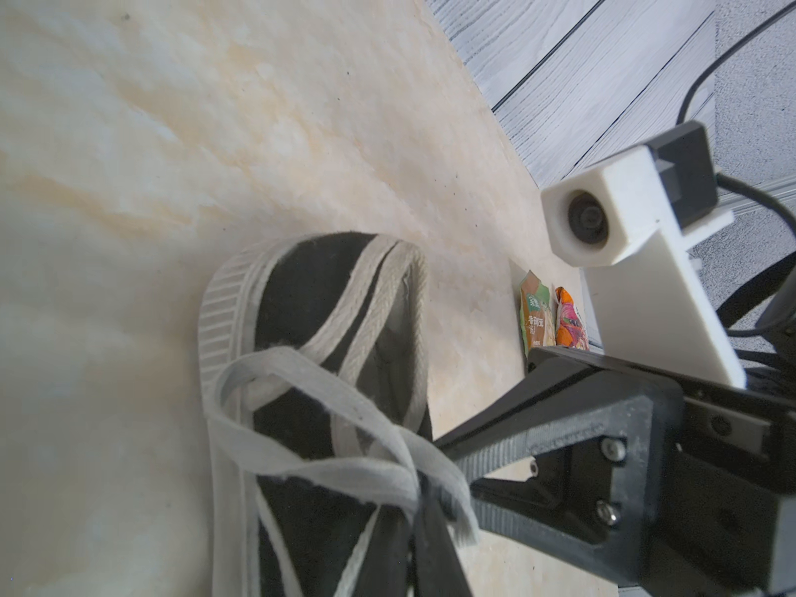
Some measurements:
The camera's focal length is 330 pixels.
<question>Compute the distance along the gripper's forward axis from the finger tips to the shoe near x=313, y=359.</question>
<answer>1.0 in</answer>
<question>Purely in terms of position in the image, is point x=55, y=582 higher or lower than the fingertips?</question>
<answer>Lower</answer>
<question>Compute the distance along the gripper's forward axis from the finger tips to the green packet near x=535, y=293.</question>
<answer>13.5 in</answer>
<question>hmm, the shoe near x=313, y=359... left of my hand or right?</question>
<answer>Left</answer>
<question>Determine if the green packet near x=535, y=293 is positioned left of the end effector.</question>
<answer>No</answer>
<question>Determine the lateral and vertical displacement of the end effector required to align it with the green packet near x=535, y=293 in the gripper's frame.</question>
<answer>Right 7.0 in, down 3.4 in</answer>
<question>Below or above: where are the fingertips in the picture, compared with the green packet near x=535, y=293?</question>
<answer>Below</answer>
